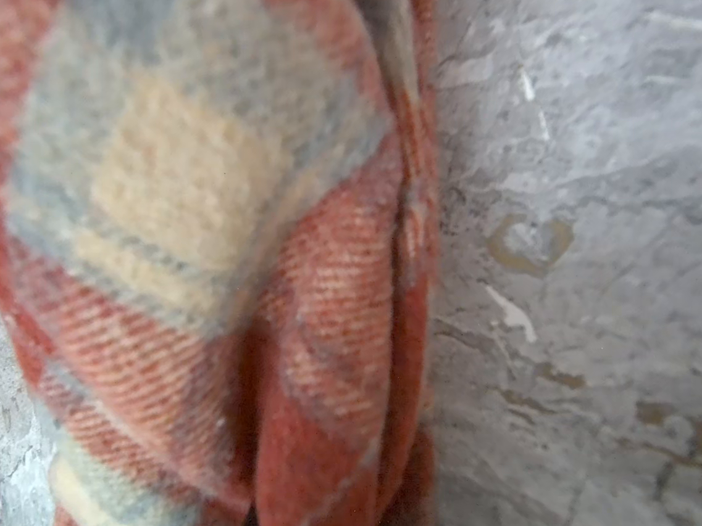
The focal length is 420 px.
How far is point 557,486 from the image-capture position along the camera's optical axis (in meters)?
0.081

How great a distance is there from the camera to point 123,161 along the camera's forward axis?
0.165 ft

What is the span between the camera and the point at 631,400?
0.075 metres

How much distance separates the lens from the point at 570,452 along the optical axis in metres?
0.080

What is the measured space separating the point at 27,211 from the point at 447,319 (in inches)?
3.06

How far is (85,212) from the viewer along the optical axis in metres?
0.052

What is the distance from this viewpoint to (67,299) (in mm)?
57

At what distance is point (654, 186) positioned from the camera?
2.96 inches

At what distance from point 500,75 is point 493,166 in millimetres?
17

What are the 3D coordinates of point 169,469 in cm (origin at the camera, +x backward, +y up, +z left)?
(-7.0, -3.5, 3.3)

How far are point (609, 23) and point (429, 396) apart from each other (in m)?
0.074

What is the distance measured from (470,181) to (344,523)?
0.066 m

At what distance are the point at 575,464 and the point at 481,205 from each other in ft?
0.163

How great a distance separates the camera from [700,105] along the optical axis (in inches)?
2.86

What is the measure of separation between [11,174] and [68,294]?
0.054 feet

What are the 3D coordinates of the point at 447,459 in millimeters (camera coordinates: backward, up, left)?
(-92, -41, -21)

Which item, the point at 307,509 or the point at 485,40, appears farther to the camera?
the point at 485,40

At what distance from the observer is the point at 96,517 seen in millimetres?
73

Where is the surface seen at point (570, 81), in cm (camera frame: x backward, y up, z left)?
(-8.2, 3.1, -4.0)
